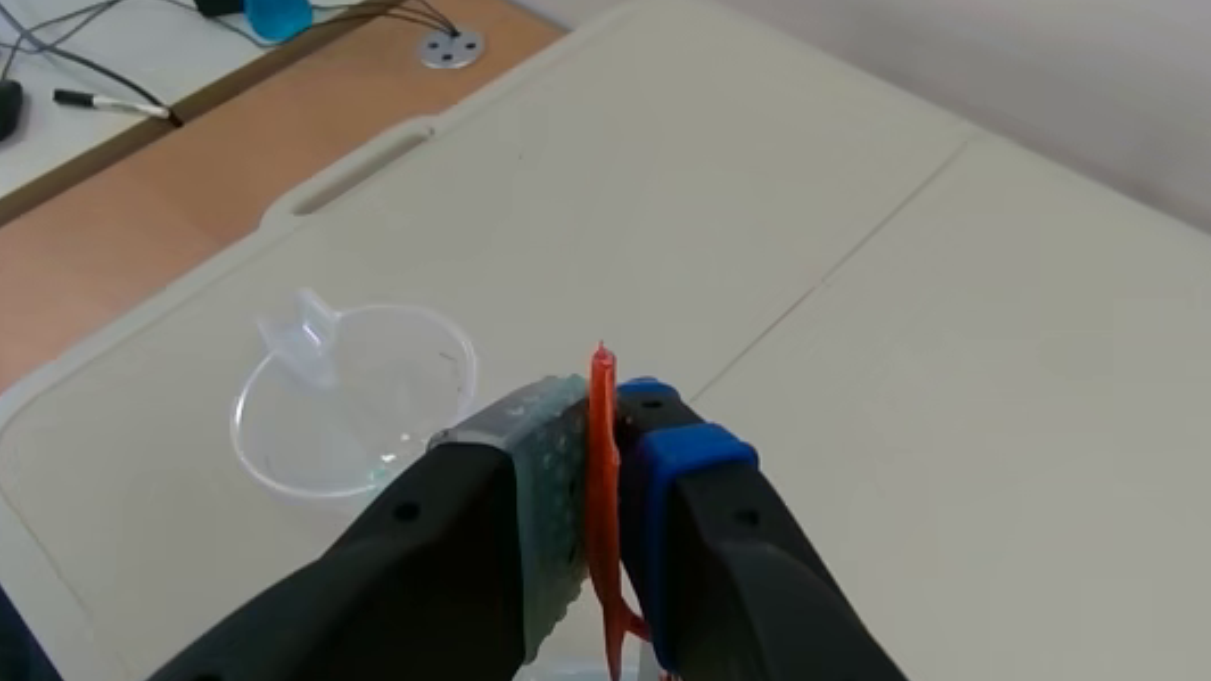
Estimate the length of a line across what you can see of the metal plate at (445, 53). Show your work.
Real span ≈ 6.9 cm
Edge pixels: (422, 47), (483, 47)
Span in pixels = 483 - 422 = 61 px
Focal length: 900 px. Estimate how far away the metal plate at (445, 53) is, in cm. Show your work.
Depth = focal length · real span / span in pixels = 900 · 6.9 / 61 = 101.8 cm
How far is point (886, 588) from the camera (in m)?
0.380
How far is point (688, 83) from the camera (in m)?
0.582
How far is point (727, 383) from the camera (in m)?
0.443
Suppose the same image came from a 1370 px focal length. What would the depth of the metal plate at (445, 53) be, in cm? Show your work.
Depth = focal length · real span / span in pixels = 1370 · 6.9 / 61 = 155.0 cm
